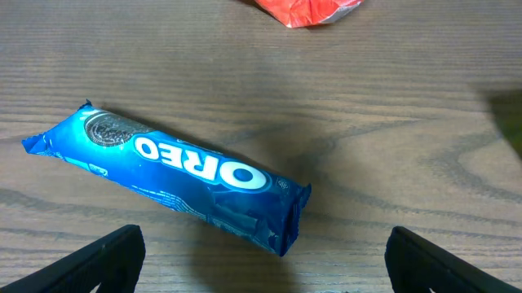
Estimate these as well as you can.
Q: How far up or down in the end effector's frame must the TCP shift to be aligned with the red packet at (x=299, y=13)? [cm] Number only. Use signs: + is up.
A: 7.6
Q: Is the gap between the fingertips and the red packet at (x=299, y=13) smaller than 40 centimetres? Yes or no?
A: yes
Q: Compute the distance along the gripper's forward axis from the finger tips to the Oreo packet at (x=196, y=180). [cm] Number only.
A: 6.5
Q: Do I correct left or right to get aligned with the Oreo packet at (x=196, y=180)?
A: left
